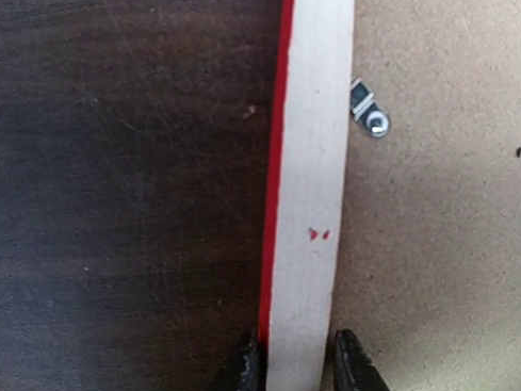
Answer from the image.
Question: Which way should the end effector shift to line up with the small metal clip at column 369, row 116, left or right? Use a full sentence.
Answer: To bring the tool in line with the small metal clip at column 369, row 116, nudge it right.

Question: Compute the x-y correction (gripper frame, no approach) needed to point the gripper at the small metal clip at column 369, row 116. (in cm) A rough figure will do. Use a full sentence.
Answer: In gripper coordinates, pointing the fingers straight at the small metal clip at column 369, row 116 calls for a shift of 2 cm to the right and 6 cm up.

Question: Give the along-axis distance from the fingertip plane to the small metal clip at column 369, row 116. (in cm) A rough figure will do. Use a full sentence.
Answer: The forward distance from the fingertips along the gripper's pointing direction to the small metal clip at column 369, row 116 is 3 cm.

